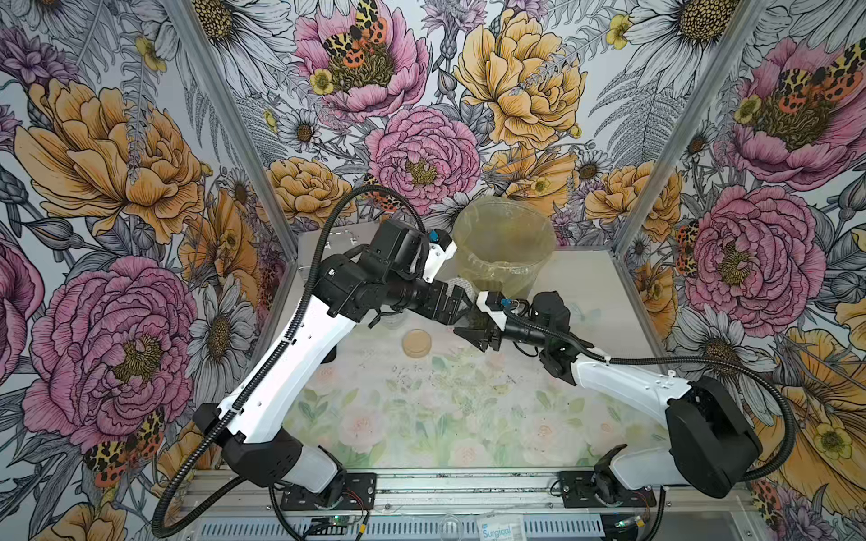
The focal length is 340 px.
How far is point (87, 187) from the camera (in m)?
0.544
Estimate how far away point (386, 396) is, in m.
0.895
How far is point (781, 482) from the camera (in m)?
0.686
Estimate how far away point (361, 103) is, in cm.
89.1
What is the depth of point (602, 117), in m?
0.918
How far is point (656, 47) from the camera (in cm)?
79.9
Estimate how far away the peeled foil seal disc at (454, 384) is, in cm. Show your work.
Endpoints: (442, 396), (465, 373)
Physical size ≈ 8.6 cm
Apparent size = √((465 - 442)² + (396 - 373)²) = 33 px
Distance from the camera = focal length · physical size / apparent size = 340 · 8.6 / 33 = 88.6 cm
